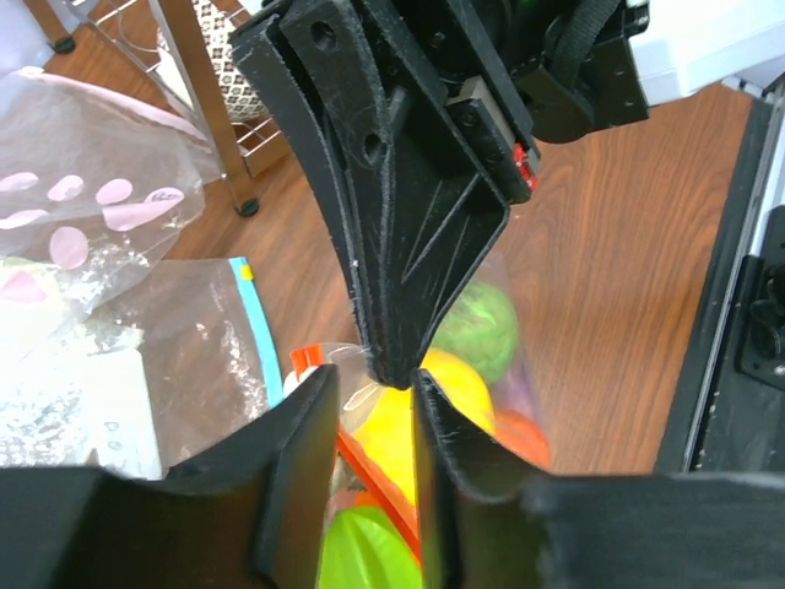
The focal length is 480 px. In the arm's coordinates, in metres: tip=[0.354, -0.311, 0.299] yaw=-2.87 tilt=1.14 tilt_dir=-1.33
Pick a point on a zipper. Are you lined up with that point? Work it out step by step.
Zipper: at (369, 471)
Spot straight below the gripper: (373, 382)
Gap right in the image ≈ 0.000 m
Gap up in the image ≈ -0.028 m
Image right, in the arm's axes = (cos(yaw), sin(yaw)) = (cos(-2.87), sin(-2.87)) = (-0.963, -0.268)
Image up, in the arm's axes = (-sin(yaw), cos(yaw)) = (0.268, -0.963)
Move = gap right · image right + gap up · image up = 0.000 · (-0.963, -0.268) + (-0.028) · (0.268, -0.963) = (-0.008, 0.027) m
New position = tip + move = (0.354, -0.311) + (-0.008, 0.027) = (0.346, -0.284) m
Length of the move = √((-0.008)² + 0.027²) = 0.028 m
Lined up (within 0.02 m)? 0.028 ≥ 0.02, so no
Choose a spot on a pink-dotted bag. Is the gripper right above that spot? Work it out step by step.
Pink-dotted bag: at (86, 209)
Spot straight below the gripper: (373, 382)
Gap right in the image ≈ -0.195 m
Gap up in the image ≈ 0.134 m
Image right, in the arm's axes = (cos(yaw), sin(yaw)) = (cos(-2.87), sin(-2.87)) = (-0.963, -0.268)
Image up, in the arm's axes = (-sin(yaw), cos(yaw)) = (0.268, -0.963)
Move = gap right · image right + gap up · image up = -0.195 · (-0.963, -0.268) + 0.134 · (0.268, -0.963) = (0.224, -0.077) m
New position = tip + move = (0.354, -0.311) + (0.224, -0.077) = (0.578, -0.388) m
Length of the move = √(0.224² + (-0.077)²) = 0.237 m
Lined up (within 0.02 m)? 0.237 ≥ 0.02, so no
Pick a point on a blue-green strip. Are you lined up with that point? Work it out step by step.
Blue-green strip: at (255, 324)
Spot straight below the gripper: (373, 382)
Gap right in the image ≈ -0.097 m
Gap up in the image ≈ 0.080 m
Image right, in the arm's axes = (cos(yaw), sin(yaw)) = (cos(-2.87), sin(-2.87)) = (-0.963, -0.268)
Image up, in the arm's axes = (-sin(yaw), cos(yaw)) = (0.268, -0.963)
Move = gap right · image right + gap up · image up = -0.097 · (-0.963, -0.268) + 0.080 · (0.268, -0.963) = (0.115, -0.051) m
New position = tip + move = (0.354, -0.311) + (0.115, -0.051) = (0.469, -0.362) m
Length of the move = √(0.115² + (-0.051)²) = 0.126 m
Lined up (within 0.02 m)? 0.126 ≥ 0.02, so no
